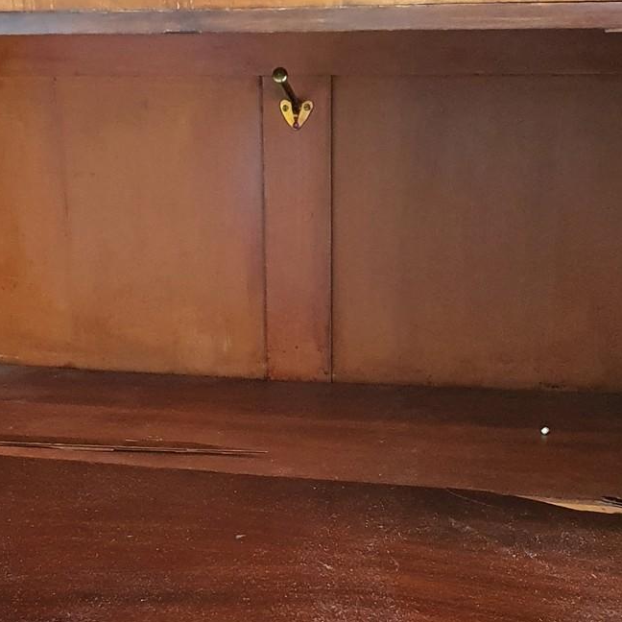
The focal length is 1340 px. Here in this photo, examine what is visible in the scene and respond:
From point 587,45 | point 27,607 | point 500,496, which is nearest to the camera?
point 27,607

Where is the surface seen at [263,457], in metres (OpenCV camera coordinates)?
(-0.04, 0.13, 1.15)

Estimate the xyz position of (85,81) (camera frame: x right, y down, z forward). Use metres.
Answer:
(-0.23, -0.24, 1.41)

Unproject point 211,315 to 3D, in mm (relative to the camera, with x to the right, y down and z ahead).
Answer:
(-106, 5, 1427)

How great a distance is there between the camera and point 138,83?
1.40m

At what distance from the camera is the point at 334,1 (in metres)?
0.92

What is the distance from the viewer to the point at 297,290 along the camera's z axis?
1.40 m

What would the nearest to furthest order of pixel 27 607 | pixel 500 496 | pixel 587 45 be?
pixel 27 607 < pixel 500 496 < pixel 587 45

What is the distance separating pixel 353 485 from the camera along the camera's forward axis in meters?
1.08

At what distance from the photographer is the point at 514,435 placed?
47.8 inches

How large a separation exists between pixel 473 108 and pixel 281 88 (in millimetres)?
188

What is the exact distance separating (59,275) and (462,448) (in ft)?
1.71

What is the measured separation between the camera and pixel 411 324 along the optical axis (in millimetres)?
1381

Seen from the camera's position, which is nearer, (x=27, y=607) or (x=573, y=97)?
(x=27, y=607)

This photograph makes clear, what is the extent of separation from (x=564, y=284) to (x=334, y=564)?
1.72ft

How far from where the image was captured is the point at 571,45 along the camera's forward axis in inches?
50.9

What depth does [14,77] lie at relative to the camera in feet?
4.70

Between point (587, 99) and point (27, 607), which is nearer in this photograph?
point (27, 607)

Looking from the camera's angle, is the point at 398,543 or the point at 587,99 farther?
the point at 587,99

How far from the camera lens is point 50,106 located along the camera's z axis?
4.68 feet

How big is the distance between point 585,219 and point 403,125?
0.20m

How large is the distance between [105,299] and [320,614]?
2.24ft

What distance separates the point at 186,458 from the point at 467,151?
423mm
